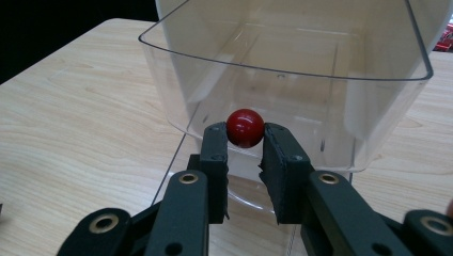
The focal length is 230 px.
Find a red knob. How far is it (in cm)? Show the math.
Position in the image: (245, 127)
Edges: (245, 109), (245, 147)
Apparent size = 147 - 109 = 38 px
Actual size: about 1.9 cm
Distance from the camera = focal length * actual size / apparent size = 230 * 1.9 / 38 = 11.5 cm
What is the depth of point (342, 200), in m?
0.062
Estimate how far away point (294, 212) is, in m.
0.080
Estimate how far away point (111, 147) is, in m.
0.286
